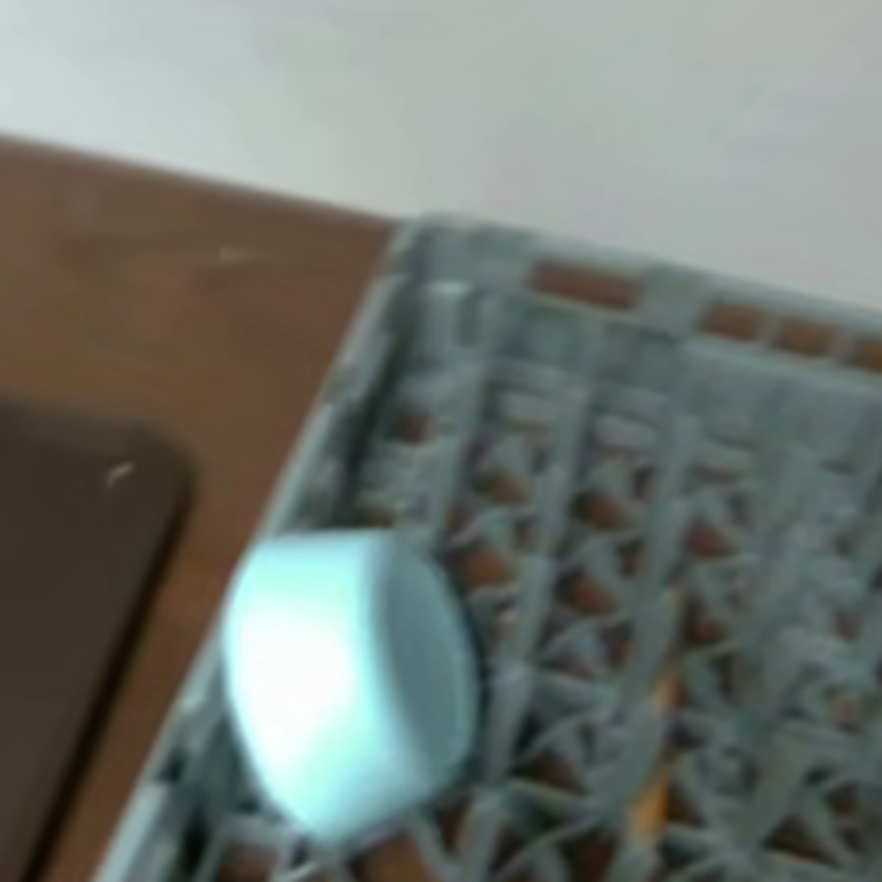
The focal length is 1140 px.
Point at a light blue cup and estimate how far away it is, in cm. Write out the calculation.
Position in the image: (348, 638)
Endpoints: (323, 535), (381, 823)
Apparent span = sqrt((381 - 323)^2 + (823 - 535)^2) = 294 px
Actual span ≈ 10.3 cm
Distance = focal length * actual span / apparent span = 1140 * 10.3 / 294 = 39.9 cm
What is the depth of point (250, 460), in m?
0.61
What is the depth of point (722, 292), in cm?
60.8
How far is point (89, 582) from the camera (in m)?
0.54
